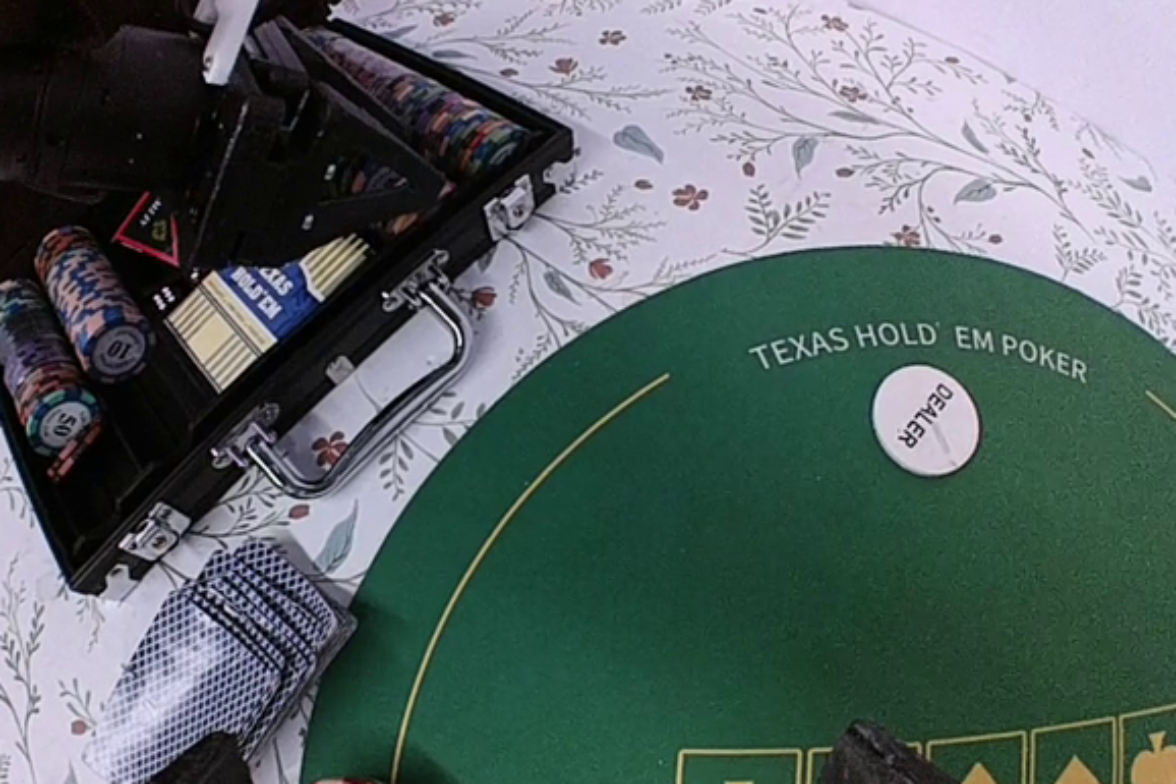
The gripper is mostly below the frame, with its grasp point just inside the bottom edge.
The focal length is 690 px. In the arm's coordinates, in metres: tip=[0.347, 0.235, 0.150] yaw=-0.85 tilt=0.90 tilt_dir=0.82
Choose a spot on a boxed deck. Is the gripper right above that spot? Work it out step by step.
Boxed deck: at (263, 302)
Going straight down, the gripper lands at: (593, 752)
Gap right in the image ≈ -0.131 m
Gap up in the image ≈ 0.181 m
Image right, in the arm's axes = (cos(yaw), sin(yaw)) = (cos(-0.85), sin(-0.85)) = (0.660, -0.751)
Image up, in the arm's axes = (-sin(yaw), cos(yaw)) = (0.751, 0.660)
Move = gap right × image right + gap up × image up = -0.131 × (0.660, -0.751) + 0.181 × (0.751, 0.660) = (0.049, 0.218) m
Target = tip + move = (0.347, 0.235) + (0.049, 0.218) = (0.396, 0.453) m
Distance to move = √(0.049² + 0.218²) = 0.223 m
Lined up (within 0.02 m)? 0.223 ≥ 0.02, so no
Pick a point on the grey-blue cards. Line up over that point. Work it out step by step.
Grey-blue cards: at (222, 648)
Going straight down, the gripper lands at: (593, 752)
Gap right in the image ≈ -0.128 m
Gap up in the image ≈ 0.034 m
Image right, in the arm's axes = (cos(yaw), sin(yaw)) = (cos(-0.85), sin(-0.85)) = (0.660, -0.751)
Image up, in the arm's axes = (-sin(yaw), cos(yaw)) = (0.751, 0.660)
Move = gap right × image right + gap up × image up = -0.128 × (0.660, -0.751) + 0.034 × (0.751, 0.660) = (-0.059, 0.119) m
Target = tip + move = (0.347, 0.235) + (-0.059, 0.119) = (0.288, 0.354) m
Distance to move = √((-0.059)² + 0.119²) = 0.133 m
Lined up before moving (within 0.02 m)? 0.133 ≥ 0.02, so no
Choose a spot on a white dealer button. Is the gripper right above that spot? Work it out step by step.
White dealer button: at (924, 424)
Going straight down, the gripper lands at: (593, 752)
Gap right in the image ≈ 0.141 m
Gap up in the image ≈ 0.109 m
Image right, in the arm's axes = (cos(yaw), sin(yaw)) = (cos(-0.85), sin(-0.85)) = (0.660, -0.751)
Image up, in the arm's axes = (-sin(yaw), cos(yaw)) = (0.751, 0.660)
Move = gap right × image right + gap up × image up = 0.141 × (0.660, -0.751) + 0.109 × (0.751, 0.660) = (0.175, -0.034) m
Target = tip + move = (0.347, 0.235) + (0.175, -0.034) = (0.522, 0.201) m
Distance to move = √(0.175² + (-0.034)²) = 0.178 m
Lined up (within 0.02 m)? 0.178 ≥ 0.02, so no
